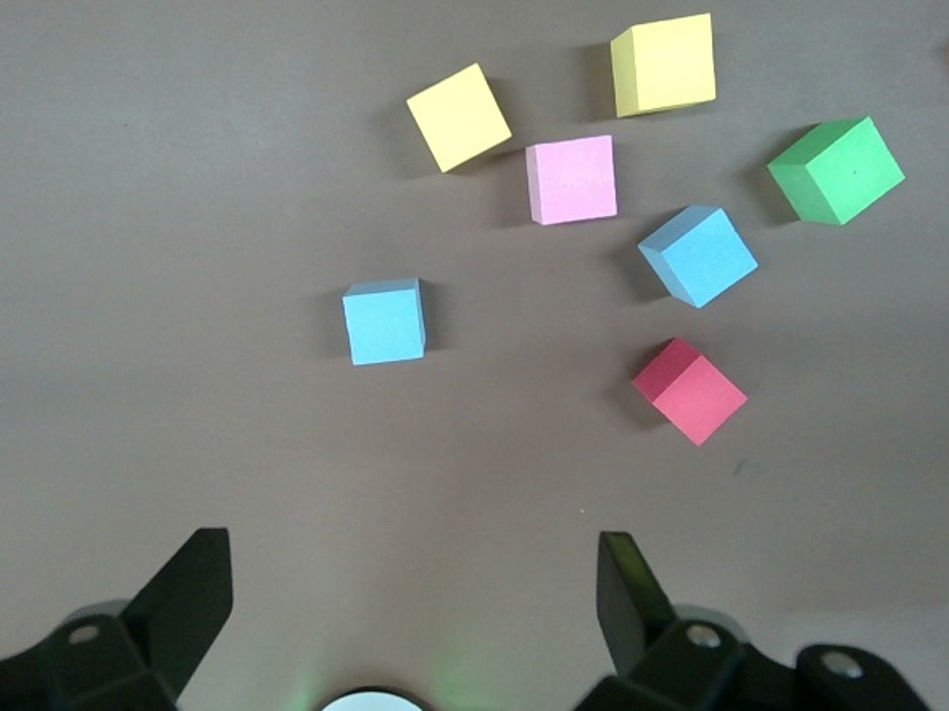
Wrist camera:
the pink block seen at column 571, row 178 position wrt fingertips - Right by 103 mm, up by 154 mm and forward by 345 mm.
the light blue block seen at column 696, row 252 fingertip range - 421 mm.
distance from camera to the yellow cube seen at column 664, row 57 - 474 mm.
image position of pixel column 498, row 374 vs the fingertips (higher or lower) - Higher.
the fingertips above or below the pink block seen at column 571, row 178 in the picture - Below.
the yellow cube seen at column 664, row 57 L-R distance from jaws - Right by 171 mm.
